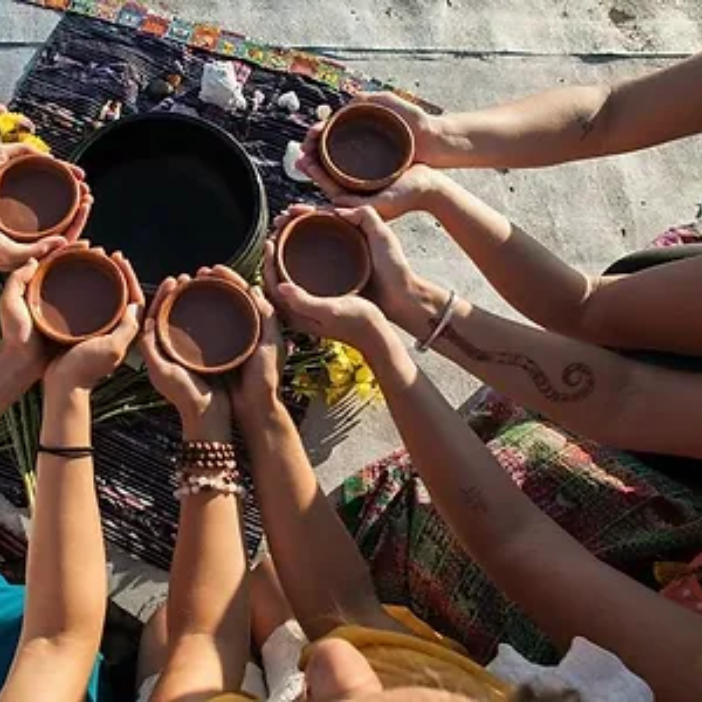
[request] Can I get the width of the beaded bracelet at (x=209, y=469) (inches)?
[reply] 2.2 in.
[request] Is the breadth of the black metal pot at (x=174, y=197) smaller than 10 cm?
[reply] Nope.
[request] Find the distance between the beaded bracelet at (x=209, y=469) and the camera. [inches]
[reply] 59.6 in.
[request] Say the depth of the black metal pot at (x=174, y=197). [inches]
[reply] 66.7 in.
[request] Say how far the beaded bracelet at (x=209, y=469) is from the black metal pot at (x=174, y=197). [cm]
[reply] 32.1 cm.
